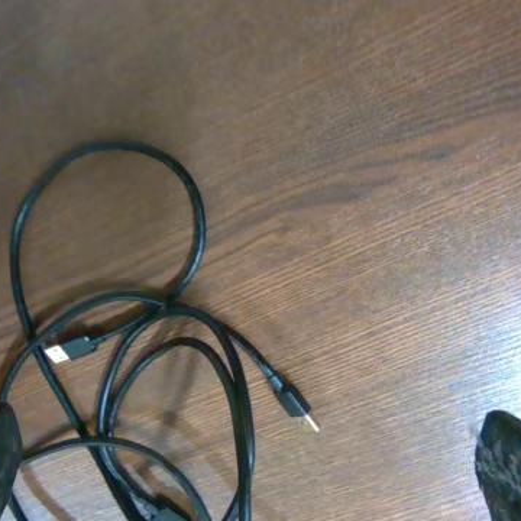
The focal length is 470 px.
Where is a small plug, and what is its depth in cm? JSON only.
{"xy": [290, 397], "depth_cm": 27.1}
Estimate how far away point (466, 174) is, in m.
0.250
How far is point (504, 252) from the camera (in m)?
0.249
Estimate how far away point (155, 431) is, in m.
0.292
